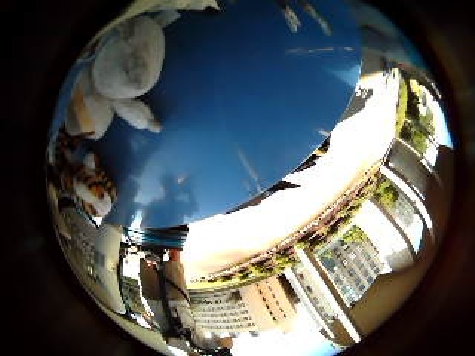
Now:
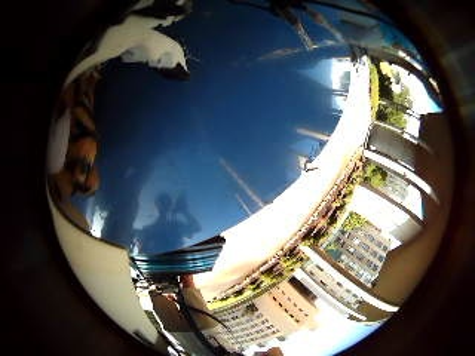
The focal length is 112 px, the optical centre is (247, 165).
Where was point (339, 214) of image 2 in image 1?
[341, 225]
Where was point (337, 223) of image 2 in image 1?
[338, 233]
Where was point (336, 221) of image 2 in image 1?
[336, 231]
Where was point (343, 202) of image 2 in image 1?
[348, 214]
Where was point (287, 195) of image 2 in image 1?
[290, 195]
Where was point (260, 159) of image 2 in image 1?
[188, 189]
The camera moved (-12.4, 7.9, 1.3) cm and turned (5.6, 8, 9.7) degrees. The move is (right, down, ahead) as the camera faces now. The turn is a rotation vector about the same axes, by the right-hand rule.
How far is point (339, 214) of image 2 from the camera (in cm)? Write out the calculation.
Match in image 1: (341, 225)
Lens distortion: too large to triangulate
Estimated depth ≈ 386.3 cm
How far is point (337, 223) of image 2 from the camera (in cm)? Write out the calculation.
Match in image 1: (338, 233)
Lens distortion: too large to triangulate
Estimated depth ≈ 380.1 cm
